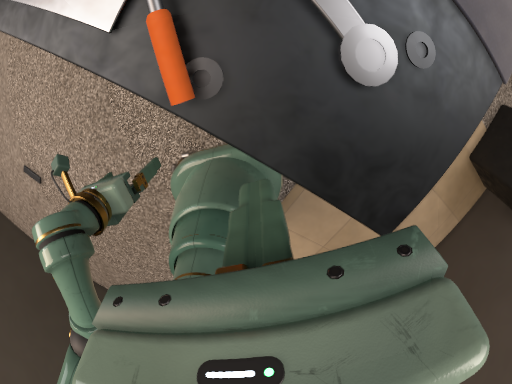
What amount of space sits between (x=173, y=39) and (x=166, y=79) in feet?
0.134

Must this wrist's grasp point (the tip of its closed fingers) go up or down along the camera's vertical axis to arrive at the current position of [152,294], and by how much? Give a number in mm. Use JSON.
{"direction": "down", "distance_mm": 32}

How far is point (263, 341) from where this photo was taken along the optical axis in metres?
0.044

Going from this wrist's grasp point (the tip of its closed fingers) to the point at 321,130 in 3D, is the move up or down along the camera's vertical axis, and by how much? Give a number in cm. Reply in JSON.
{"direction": "up", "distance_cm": 7.0}

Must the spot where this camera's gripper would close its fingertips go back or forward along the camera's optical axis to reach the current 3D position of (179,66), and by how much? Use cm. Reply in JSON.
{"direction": "forward", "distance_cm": 3.9}

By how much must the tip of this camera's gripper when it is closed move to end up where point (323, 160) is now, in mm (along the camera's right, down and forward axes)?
(77, -38, 111)

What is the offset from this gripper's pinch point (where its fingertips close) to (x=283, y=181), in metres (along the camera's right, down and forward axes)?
(0.138, -0.055, 1.025)

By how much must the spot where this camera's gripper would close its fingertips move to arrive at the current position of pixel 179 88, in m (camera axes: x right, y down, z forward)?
(-0.075, -0.100, 0.047)

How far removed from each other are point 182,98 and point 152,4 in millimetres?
106

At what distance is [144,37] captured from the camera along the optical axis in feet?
0.637

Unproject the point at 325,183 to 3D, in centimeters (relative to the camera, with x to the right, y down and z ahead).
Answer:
(8.6, -1.1, 27.9)

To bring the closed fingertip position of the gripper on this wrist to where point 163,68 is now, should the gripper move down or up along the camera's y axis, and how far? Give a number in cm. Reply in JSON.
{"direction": "up", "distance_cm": 11.9}

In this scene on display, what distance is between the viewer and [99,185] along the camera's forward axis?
0.980 ft

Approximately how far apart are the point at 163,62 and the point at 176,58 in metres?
0.013

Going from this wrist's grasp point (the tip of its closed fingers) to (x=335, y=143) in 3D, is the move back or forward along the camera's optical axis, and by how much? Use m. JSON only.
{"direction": "forward", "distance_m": 0.100}

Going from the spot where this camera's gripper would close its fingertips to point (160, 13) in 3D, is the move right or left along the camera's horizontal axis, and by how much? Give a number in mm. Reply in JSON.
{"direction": "left", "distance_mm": 91}

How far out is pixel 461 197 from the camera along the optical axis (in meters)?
1.184

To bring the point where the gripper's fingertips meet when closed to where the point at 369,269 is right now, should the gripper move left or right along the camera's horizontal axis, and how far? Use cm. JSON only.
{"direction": "right", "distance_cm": 2.7}

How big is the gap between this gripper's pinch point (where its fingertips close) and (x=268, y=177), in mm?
730

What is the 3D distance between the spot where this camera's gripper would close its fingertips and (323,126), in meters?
0.138
